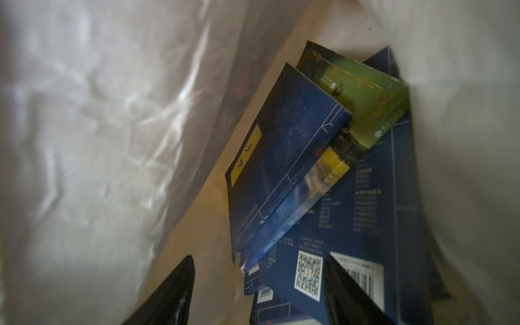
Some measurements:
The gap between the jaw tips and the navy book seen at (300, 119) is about 0.120 m.
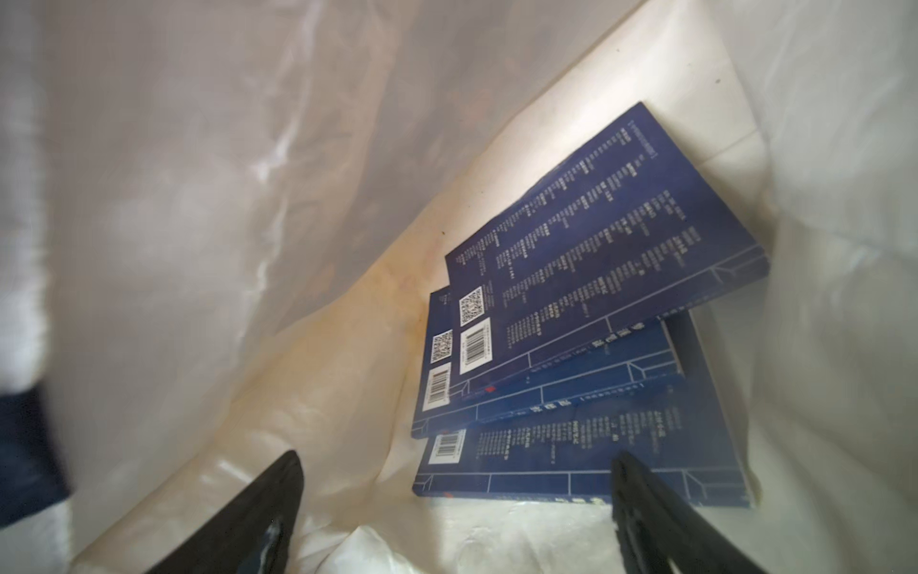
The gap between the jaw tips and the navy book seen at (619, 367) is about 0.107 m.
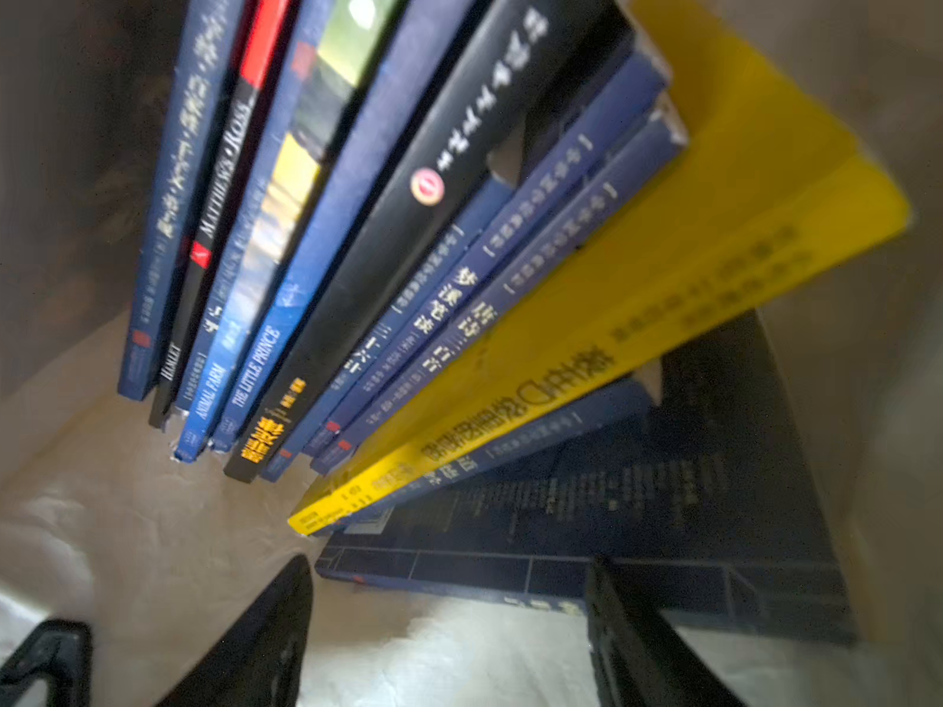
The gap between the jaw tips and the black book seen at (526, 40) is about 0.101 m.
